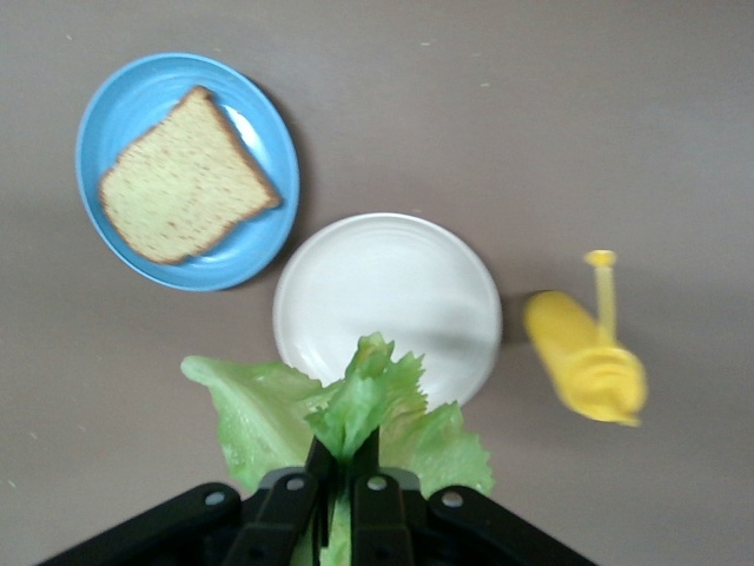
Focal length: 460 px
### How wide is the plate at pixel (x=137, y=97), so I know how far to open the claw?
20.4cm

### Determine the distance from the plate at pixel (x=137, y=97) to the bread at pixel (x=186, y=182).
8.7cm

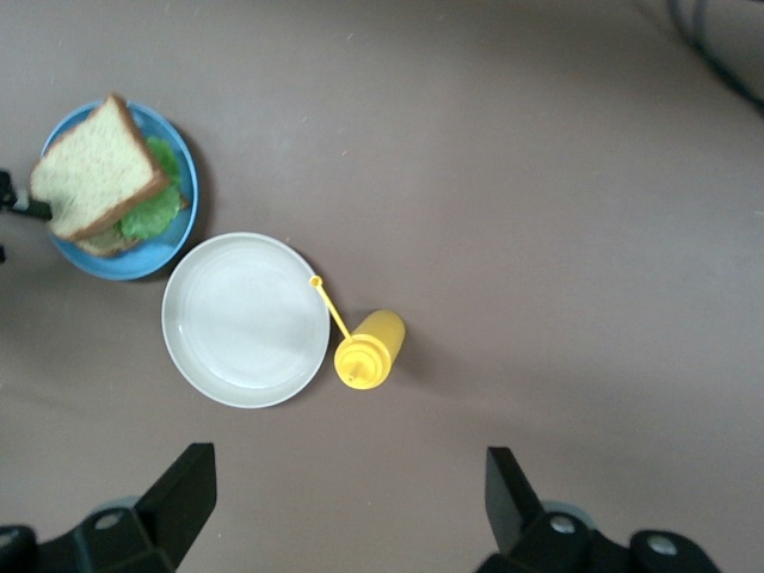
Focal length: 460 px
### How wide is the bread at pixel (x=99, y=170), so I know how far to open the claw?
12.2cm

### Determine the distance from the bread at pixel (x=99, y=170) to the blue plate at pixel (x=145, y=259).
11.0cm

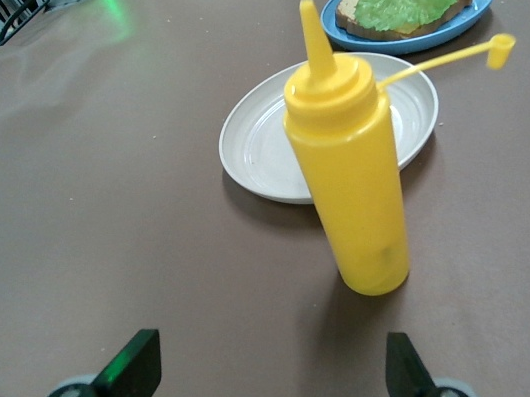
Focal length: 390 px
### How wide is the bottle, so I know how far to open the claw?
4.4cm

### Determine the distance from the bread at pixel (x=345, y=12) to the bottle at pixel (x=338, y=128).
38.0cm

